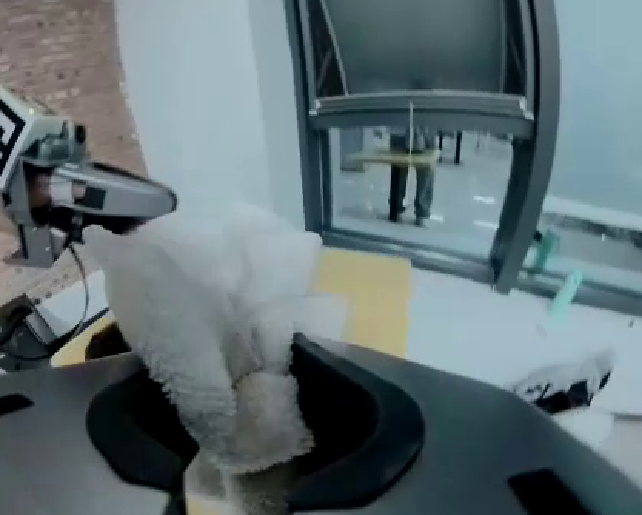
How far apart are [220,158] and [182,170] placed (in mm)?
351

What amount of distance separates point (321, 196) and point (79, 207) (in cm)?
110.9

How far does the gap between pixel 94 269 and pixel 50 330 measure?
530mm

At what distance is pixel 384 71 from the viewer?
88.6 centimetres

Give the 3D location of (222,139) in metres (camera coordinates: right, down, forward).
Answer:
(-0.390, -0.483, 0.817)

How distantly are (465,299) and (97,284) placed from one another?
6.613 ft

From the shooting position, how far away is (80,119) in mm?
725

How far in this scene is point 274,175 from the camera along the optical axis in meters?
0.845

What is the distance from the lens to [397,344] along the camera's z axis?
15.64 inches

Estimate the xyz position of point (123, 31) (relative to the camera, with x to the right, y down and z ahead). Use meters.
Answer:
(-1.073, -1.312, 0.645)

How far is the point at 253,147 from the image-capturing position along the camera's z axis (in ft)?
2.558

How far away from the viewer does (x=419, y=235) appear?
4.049 feet

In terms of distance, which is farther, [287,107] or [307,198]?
[307,198]

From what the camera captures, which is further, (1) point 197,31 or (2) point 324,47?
(2) point 324,47

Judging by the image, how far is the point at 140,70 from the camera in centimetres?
76.8

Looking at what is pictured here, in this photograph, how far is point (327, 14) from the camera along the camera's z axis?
2.445ft

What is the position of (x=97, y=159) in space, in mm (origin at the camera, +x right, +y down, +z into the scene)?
(-1314, -556, 904)

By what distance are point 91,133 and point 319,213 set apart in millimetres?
1447

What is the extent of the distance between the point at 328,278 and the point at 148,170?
1.458 m

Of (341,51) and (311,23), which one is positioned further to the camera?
(341,51)

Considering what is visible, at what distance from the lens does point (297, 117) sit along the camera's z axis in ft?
2.868
